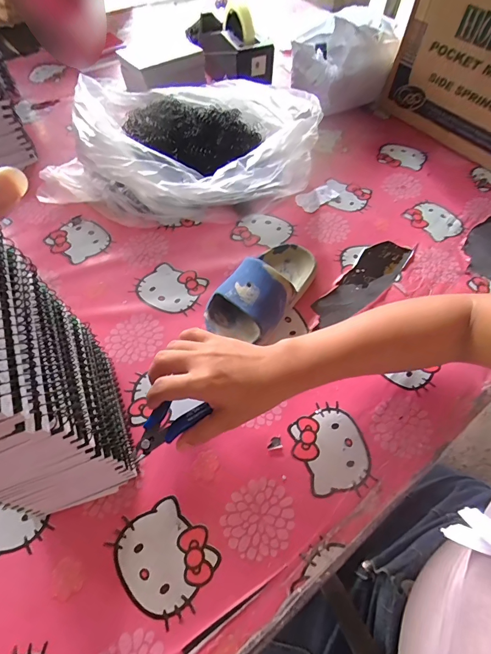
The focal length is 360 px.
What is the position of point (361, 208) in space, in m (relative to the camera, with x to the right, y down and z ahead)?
(0.179, -0.184, 0.550)

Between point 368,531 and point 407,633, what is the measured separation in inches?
3.38

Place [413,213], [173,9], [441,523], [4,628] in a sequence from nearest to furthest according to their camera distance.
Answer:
[4,628], [441,523], [413,213], [173,9]

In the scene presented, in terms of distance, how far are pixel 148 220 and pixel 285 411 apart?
1.102 ft

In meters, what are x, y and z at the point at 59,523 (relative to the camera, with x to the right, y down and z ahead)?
(-0.165, 0.175, 0.316)

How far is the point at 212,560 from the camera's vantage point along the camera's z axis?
0.30 metres

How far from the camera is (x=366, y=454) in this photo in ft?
1.17

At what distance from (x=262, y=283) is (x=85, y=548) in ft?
0.99

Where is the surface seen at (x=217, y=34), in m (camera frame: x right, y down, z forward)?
(-0.057, -0.595, 0.722)

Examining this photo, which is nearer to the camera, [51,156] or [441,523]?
[441,523]

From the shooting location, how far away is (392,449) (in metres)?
0.36

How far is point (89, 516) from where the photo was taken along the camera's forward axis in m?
0.32

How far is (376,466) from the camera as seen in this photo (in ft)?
1.15

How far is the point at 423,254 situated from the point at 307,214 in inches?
6.93

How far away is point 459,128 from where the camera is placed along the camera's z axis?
2.019ft

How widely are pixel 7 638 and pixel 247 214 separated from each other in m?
0.52

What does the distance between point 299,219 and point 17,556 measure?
50.6 cm

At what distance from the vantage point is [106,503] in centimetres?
32.5

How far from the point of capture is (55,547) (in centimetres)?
30.7

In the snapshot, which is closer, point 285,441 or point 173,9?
point 285,441

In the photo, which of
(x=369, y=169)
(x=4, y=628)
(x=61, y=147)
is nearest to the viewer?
(x=4, y=628)

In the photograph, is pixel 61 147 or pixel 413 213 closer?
pixel 413 213

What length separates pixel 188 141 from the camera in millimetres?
510
